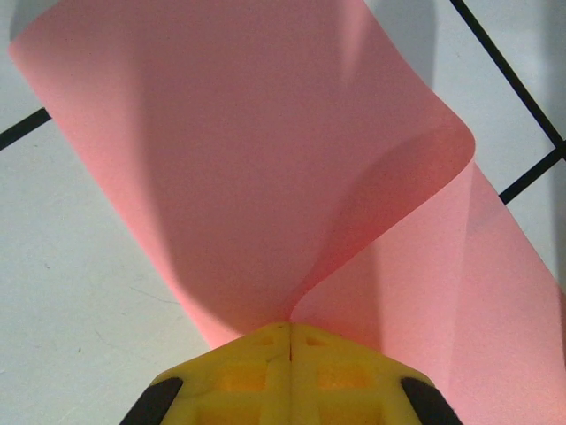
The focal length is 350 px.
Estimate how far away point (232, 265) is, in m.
0.100
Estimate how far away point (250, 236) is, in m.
0.101
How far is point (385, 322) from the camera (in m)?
0.102
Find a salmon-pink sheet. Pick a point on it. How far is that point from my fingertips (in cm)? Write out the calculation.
Where the fingertips would meet: pixel (286, 342), depth ≈ 9.4 cm
Salmon-pink sheet: pixel (294, 181), depth ≈ 10.3 cm
Ahead = object depth − fingertip depth = 10.3 − 9.4 = 0.9 cm
Right of the fingertips ≈ 0.2 cm
Down from the fingertips ≈ -4.4 cm
Total distance = √(ahead² + right² + down²) = √(0.9² + 0.2² + (-4.4)²) = 4.5 cm
